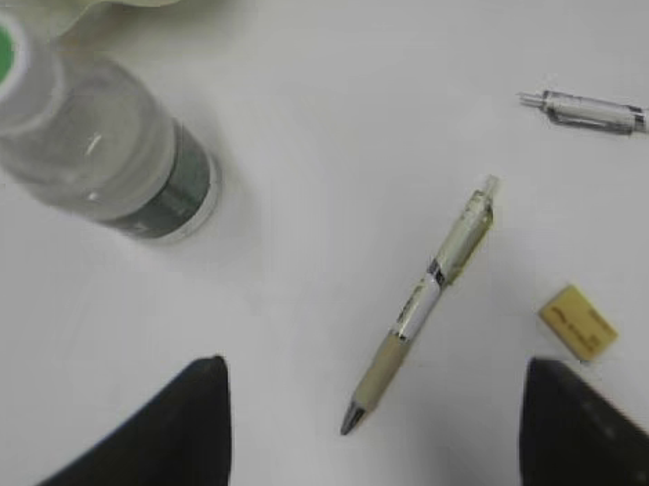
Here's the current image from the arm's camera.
With the picture turned half a revolution, where would the eraser lie relative to the gripper, left or right? left
Suppose a toss meant for the eraser hit the bottle located at (78,131) instead. Did it go wide to the right or left of the target, as seen by the camera? left
Scanning the photo bottom row first and moving up, which gets encountered later, the eraser or the bottle located at (78,131)? the bottle
If the photo were rotated 90 degrees clockwise, which would be further left: the bottle located at (78,131) or the eraser? the eraser
